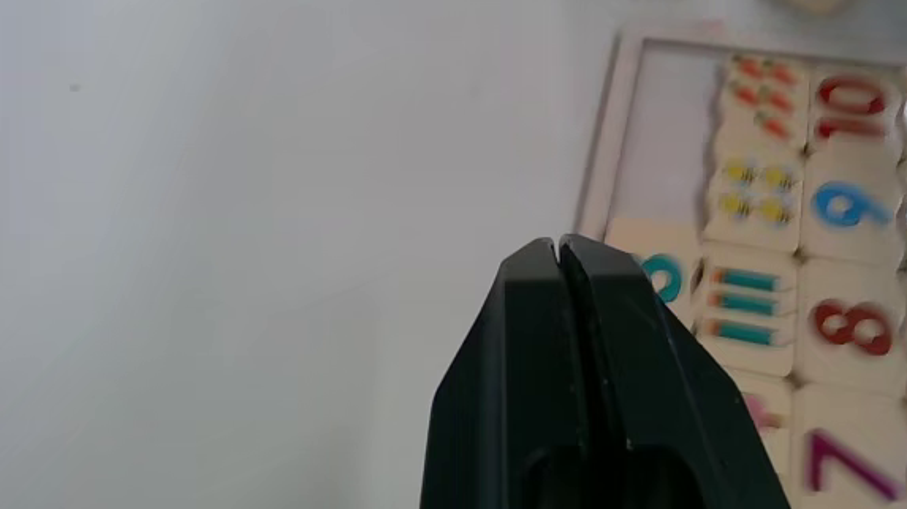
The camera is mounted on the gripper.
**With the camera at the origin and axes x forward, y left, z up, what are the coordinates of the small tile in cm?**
(16.5, -9.3, -4.2)

